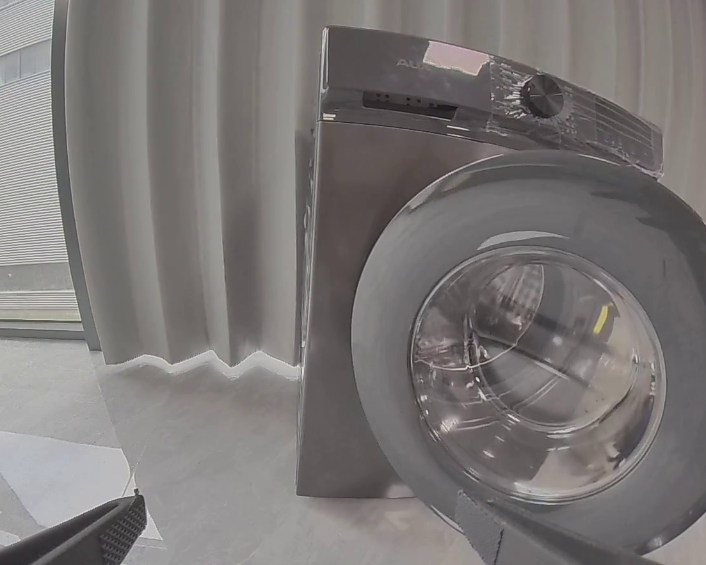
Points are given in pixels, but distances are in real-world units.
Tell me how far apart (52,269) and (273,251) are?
3.073 ft

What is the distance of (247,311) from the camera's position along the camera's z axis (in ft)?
3.447

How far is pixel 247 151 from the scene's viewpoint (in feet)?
2.942

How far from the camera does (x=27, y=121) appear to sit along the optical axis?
2.523 ft

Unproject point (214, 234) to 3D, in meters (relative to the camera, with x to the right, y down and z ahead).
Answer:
(-0.398, -0.149, 0.924)

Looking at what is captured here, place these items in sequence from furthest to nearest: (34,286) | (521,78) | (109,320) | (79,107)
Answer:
1. (34,286)
2. (109,320)
3. (79,107)
4. (521,78)

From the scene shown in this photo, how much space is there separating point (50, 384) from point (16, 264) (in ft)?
1.915

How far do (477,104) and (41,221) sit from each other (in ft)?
4.542

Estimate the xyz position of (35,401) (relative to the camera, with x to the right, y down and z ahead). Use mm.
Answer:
(-1003, 353, 718)

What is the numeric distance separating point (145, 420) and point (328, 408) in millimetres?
610

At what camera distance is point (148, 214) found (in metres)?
0.850

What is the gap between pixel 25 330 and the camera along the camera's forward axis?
40.50 inches

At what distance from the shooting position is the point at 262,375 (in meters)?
1.065

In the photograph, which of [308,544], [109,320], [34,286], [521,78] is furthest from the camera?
[34,286]

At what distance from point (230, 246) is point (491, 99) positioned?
773mm

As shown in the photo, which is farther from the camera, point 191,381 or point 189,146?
point 191,381

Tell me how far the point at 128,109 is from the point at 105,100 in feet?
0.263

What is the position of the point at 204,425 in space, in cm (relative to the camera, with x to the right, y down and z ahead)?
(-40.2, 39.1, 79.9)

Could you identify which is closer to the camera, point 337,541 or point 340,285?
point 340,285

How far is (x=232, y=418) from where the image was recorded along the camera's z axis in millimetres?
847

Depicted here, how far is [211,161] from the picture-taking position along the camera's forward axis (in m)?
0.859

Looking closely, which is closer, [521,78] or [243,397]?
[521,78]

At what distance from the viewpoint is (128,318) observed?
0.963m
